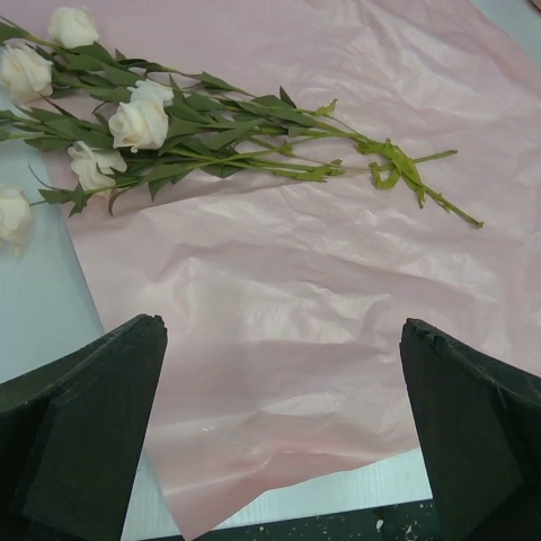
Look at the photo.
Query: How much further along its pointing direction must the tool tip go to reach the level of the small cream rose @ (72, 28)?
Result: ~30.7 centimeters
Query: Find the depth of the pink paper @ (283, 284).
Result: ~36.6 centimeters
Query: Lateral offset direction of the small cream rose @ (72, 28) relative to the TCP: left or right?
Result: left
